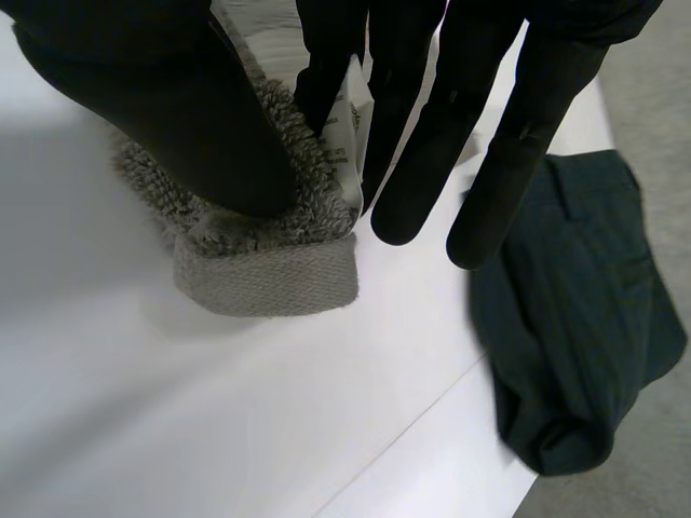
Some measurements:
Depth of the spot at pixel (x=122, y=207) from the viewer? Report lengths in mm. 172 mm
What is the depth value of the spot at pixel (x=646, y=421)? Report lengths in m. 0.693 m
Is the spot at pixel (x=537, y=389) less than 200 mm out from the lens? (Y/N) N
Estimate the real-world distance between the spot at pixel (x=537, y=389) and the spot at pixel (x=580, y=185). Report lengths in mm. 156 mm
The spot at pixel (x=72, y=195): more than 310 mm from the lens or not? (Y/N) N
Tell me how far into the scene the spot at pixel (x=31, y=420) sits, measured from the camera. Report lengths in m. 0.147 m
